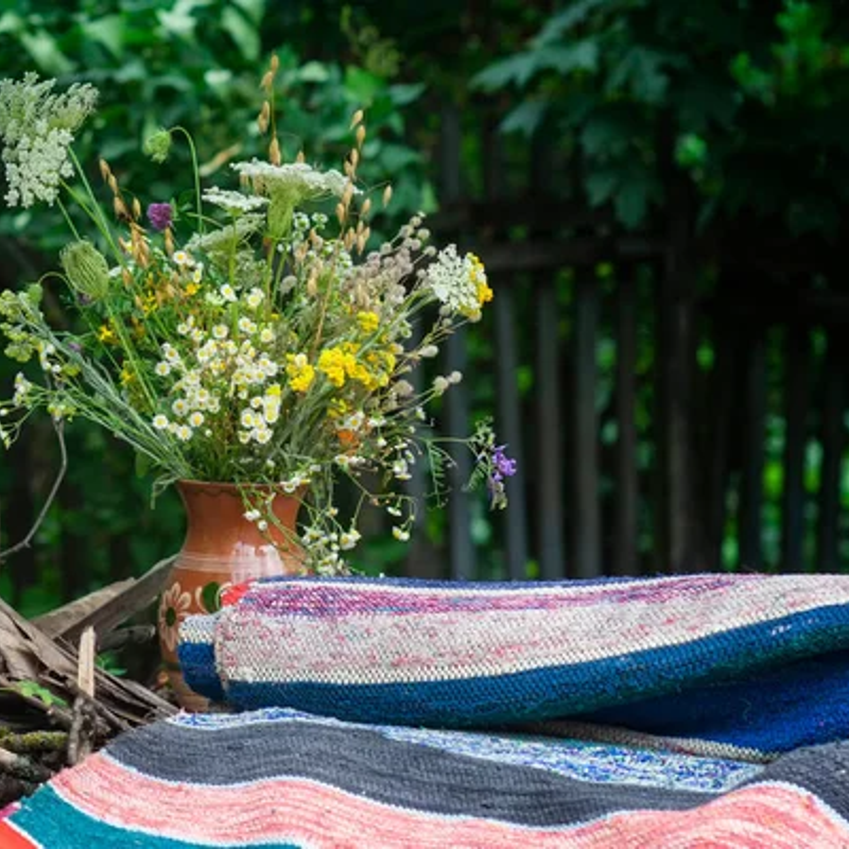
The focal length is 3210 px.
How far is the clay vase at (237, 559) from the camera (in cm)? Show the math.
Opposite edges: (233, 484), (200, 712)
True span ≈ 19.9 cm
Span in pixels = √((233 − 200)² + (712 − 484)²) = 230 px
Depth = focal length × true span ÷ span in pixels = 3210 × 19.9 ÷ 230 = 277.7 cm
